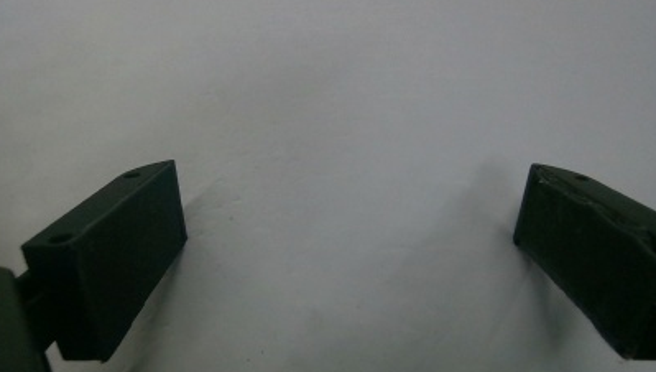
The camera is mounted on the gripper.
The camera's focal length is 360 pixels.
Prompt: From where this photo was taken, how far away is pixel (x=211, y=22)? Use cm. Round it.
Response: About 13 centimetres.

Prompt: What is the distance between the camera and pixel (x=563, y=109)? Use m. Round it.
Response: About 0.12 metres.

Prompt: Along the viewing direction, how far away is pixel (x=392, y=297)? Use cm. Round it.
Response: About 9 centimetres.

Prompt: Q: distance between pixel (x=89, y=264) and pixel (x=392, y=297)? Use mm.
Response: About 66 millimetres.

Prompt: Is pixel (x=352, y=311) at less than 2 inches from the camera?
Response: No.

